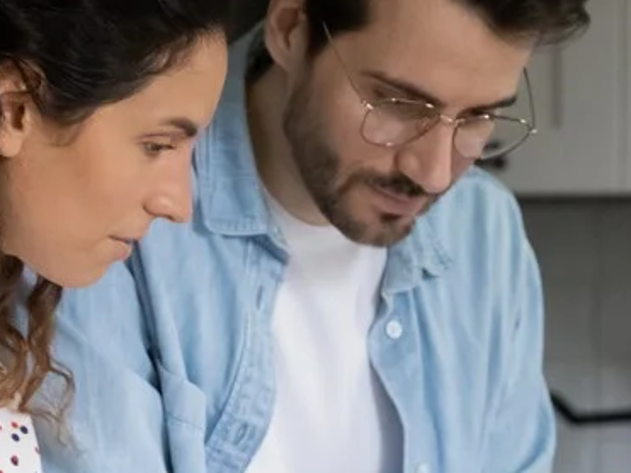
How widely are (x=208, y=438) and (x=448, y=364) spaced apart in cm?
23

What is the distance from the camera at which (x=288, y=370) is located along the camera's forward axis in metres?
1.46

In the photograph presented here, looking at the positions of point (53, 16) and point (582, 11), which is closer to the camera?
point (53, 16)

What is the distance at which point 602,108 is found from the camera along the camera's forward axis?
7.57 feet

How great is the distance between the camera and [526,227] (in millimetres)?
2716

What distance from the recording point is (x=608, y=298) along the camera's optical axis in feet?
8.63

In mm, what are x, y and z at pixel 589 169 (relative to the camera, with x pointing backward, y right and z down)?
(-2321, 352, -86)

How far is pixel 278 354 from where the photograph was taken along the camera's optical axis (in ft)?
4.77

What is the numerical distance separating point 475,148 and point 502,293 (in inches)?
9.4

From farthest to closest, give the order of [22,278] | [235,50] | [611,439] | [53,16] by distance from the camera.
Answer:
[611,439] → [235,50] → [22,278] → [53,16]

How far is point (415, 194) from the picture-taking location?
138 centimetres

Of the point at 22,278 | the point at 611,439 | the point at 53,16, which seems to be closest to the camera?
the point at 53,16

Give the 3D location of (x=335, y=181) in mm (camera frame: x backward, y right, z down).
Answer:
(-1394, 16, -43)

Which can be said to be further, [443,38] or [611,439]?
[611,439]

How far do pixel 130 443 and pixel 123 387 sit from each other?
0.04m

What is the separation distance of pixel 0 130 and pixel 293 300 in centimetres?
49

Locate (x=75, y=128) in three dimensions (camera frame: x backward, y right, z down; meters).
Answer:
(-1.04, -0.14, -0.06)

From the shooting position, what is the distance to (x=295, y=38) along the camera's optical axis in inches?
55.3

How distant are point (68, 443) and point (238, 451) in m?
0.17

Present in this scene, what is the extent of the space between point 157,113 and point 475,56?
1.12 feet

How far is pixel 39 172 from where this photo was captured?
1052mm

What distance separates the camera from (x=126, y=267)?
4.48 ft

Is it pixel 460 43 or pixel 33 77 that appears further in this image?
pixel 460 43
